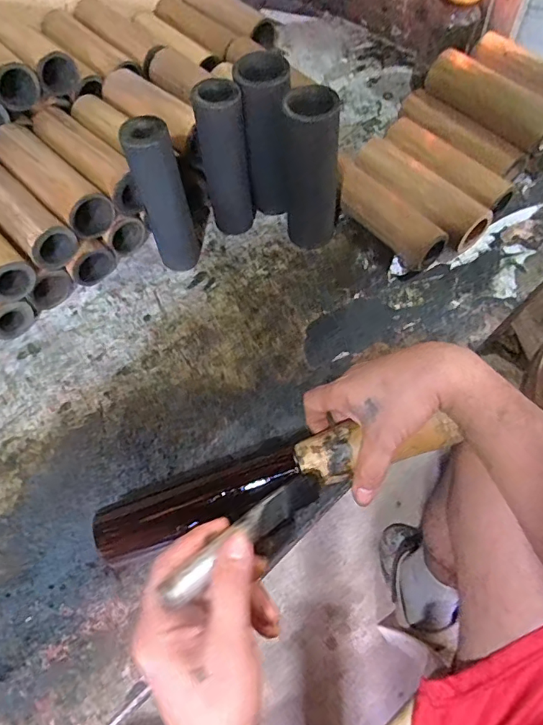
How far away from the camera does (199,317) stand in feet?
1.821

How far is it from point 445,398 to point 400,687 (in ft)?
2.345

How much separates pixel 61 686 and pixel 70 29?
31.09 inches

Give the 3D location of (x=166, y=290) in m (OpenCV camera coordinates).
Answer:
(-0.128, -0.087, 0.578)

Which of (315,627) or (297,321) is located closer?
(297,321)

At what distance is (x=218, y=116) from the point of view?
1.542 ft

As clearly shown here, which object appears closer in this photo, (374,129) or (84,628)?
(84,628)

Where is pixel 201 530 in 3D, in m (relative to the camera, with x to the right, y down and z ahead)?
(-0.045, 0.109, 0.309)

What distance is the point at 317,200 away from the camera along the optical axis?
542 millimetres

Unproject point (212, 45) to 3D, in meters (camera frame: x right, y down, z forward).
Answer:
(-0.090, -0.483, 0.726)

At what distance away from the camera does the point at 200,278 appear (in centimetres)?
58.3

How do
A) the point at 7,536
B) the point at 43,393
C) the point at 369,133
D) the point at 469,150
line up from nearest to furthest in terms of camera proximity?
the point at 7,536, the point at 43,393, the point at 469,150, the point at 369,133

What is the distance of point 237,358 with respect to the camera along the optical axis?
0.523 meters

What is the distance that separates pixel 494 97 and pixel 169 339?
1.562ft

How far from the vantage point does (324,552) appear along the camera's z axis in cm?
93.0

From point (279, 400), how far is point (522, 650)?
296mm

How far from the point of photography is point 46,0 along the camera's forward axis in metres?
0.680

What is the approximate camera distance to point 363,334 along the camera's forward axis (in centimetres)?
52.9

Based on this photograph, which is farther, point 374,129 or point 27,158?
point 374,129

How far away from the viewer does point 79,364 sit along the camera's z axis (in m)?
0.531

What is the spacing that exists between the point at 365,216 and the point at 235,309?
7.77 inches

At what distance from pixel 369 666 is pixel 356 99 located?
3.062ft

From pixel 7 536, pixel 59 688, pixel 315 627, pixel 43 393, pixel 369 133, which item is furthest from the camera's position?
pixel 315 627
